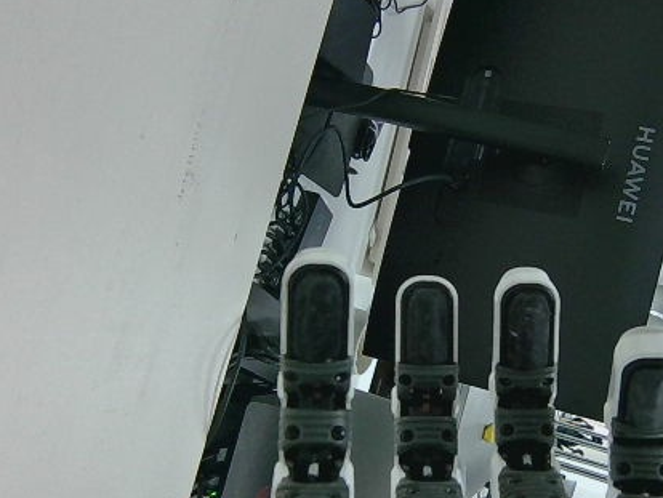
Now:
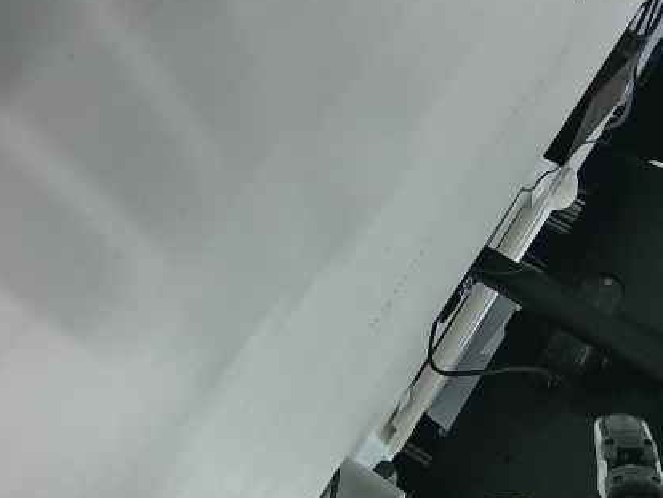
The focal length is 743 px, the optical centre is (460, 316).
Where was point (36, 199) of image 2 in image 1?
out of view
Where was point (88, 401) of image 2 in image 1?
out of view
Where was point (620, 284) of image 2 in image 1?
[499, 72]
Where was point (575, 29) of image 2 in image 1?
out of view
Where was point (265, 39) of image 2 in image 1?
out of view
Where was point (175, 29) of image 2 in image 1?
out of view
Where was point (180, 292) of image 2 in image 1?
out of view
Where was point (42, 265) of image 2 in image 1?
out of view
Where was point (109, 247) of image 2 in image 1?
out of view
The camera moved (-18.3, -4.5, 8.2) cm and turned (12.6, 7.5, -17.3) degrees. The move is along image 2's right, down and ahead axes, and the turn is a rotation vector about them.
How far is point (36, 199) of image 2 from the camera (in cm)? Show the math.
Match in image 1: out of view, so can't triangulate
Depth ≈ 15.9 cm
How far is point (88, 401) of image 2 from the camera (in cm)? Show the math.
Match in image 1: out of view, so can't triangulate
Depth ≈ 21.3 cm
